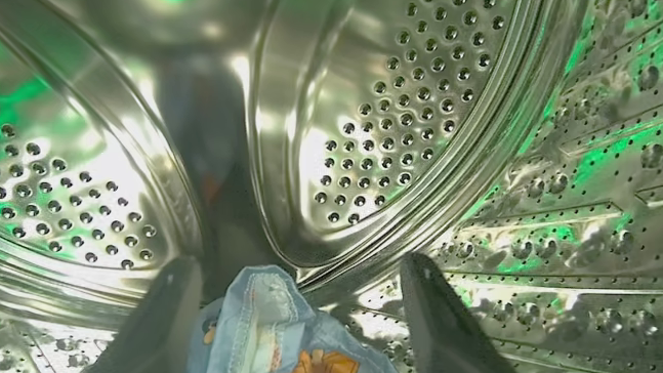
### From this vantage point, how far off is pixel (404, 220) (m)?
I'd estimate 0.380 m.

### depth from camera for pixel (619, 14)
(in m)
Maybe 0.283 m.

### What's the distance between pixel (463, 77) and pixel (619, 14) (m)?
It comes to 0.099 m.

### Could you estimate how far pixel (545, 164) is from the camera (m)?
It's about 0.324 m away.

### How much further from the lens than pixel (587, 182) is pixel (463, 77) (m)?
Looks like 0.060 m.

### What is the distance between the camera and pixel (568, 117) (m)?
Around 0.318 m.

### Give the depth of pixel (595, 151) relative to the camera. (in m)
Estimated at 0.292 m.

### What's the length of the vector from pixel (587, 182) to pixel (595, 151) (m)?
Roughly 0.019 m in a straight line.

